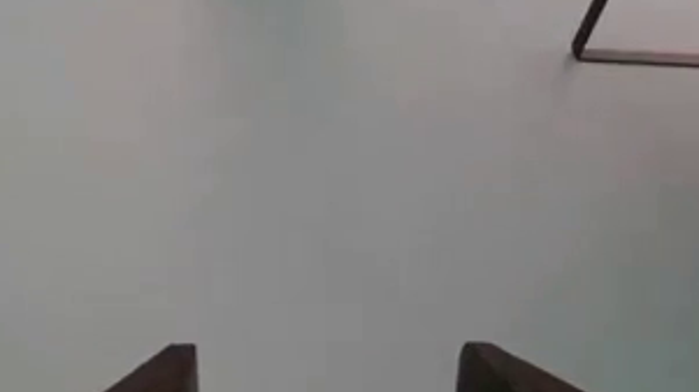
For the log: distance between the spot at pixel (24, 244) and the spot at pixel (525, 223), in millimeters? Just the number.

209

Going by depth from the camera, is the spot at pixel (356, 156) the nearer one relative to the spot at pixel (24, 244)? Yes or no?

no

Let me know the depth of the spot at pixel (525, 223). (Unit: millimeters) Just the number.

336

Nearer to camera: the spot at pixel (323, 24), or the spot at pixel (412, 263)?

spot at pixel (412, 263)

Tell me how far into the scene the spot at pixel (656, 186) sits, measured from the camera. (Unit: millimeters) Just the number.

374

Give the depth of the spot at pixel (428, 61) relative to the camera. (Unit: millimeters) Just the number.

415

